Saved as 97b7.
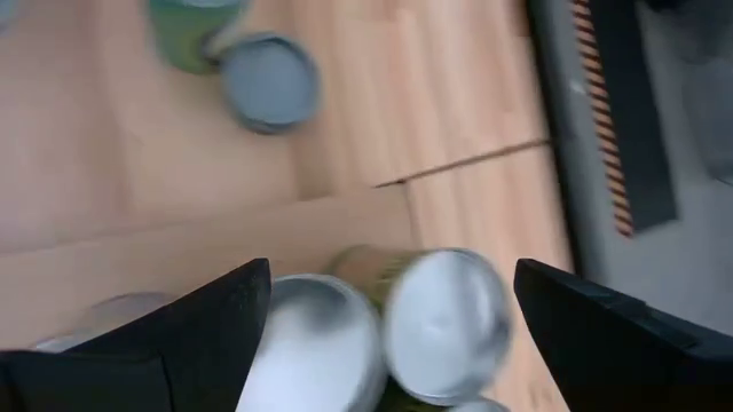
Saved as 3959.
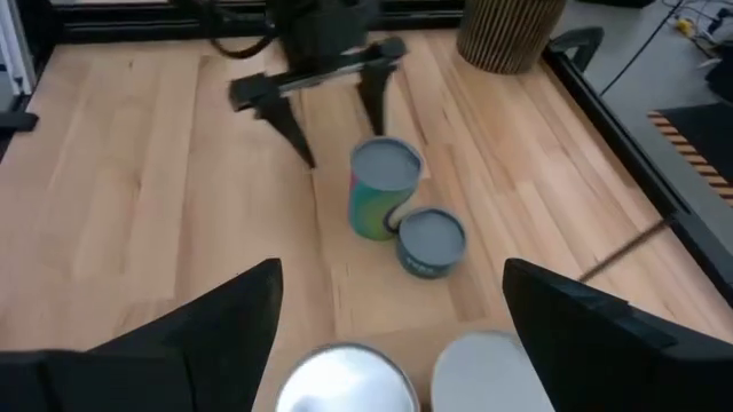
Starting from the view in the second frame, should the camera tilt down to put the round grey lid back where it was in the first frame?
Yes.

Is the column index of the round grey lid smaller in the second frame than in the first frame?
No.

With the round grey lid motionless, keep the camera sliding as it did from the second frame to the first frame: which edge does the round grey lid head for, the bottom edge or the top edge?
The top edge.

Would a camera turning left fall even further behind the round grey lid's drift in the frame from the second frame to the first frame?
No.

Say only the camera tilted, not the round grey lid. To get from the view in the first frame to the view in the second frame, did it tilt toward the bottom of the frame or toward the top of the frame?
Toward the top of the frame.

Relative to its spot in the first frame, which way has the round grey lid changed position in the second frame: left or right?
Right.

